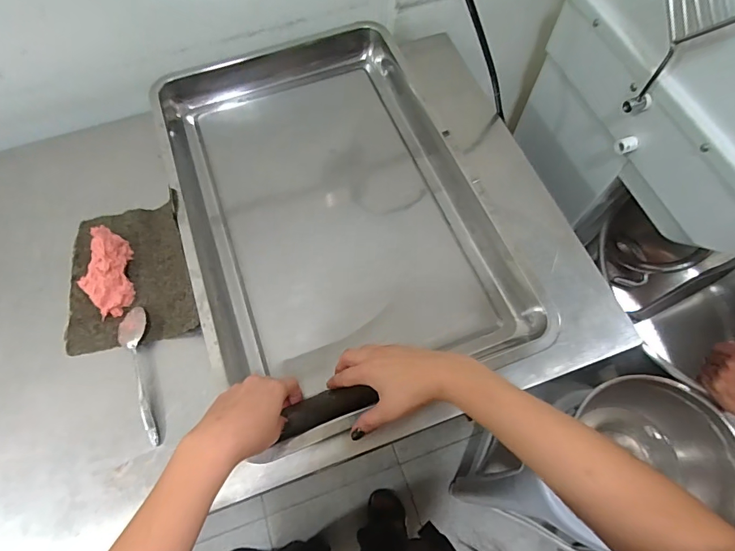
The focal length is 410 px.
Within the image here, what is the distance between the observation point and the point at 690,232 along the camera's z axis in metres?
0.631

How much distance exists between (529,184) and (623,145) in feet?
0.593

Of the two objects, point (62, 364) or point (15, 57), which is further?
point (15, 57)

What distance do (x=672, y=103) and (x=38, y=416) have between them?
35.59 inches

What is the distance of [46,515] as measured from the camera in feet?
1.468

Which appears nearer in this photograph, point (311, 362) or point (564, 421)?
point (564, 421)

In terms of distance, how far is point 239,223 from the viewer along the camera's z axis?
1.945 feet

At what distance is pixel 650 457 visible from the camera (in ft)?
2.492

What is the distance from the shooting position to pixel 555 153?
857 millimetres

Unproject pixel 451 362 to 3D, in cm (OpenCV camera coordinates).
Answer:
(7.7, 7.9, 37.7)

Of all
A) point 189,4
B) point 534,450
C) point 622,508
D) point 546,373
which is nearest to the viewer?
point 622,508

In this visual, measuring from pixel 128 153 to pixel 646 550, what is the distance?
2.430 feet

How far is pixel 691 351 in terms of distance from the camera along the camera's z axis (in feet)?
3.344

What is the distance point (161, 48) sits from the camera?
2.108 feet

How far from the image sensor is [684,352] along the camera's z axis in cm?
102.6

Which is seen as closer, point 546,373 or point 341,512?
point 546,373

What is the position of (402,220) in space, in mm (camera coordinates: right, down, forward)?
(50, -79, 589)

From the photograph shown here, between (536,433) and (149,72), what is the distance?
731 mm

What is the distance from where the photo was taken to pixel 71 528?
44.0 centimetres

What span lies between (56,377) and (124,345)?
0.089 metres

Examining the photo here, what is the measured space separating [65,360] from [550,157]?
3.007ft

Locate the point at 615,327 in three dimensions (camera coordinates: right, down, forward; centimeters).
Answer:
(31.1, 6.6, 51.9)

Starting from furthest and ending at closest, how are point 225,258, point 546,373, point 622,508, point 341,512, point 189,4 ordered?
point 341,512 > point 189,4 > point 225,258 > point 546,373 > point 622,508
